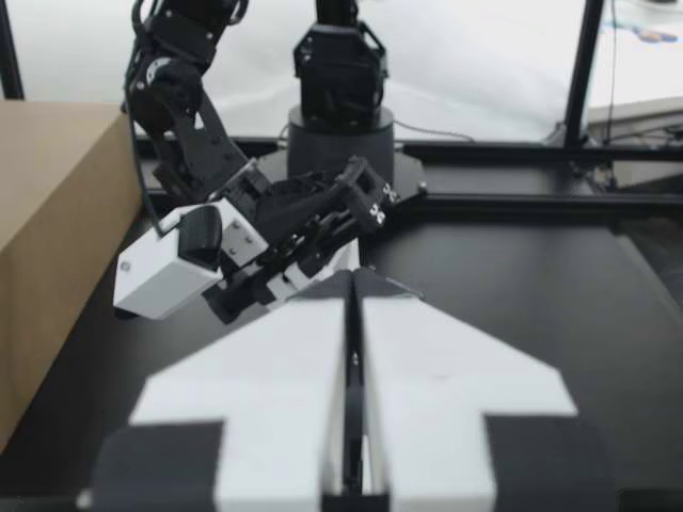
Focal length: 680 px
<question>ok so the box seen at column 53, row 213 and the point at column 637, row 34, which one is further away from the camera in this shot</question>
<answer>The point at column 637, row 34</answer>
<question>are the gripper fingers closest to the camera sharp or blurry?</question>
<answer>a bit blurry</answer>
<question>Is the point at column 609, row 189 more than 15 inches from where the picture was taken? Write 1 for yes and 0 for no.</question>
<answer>1</answer>
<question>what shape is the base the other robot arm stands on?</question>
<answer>round, like a cylinder</answer>
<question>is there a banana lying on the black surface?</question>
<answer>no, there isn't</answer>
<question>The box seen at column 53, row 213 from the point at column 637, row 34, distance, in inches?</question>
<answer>52.0 inches</answer>
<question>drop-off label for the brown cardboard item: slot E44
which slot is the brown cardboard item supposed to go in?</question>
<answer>slot E44</answer>
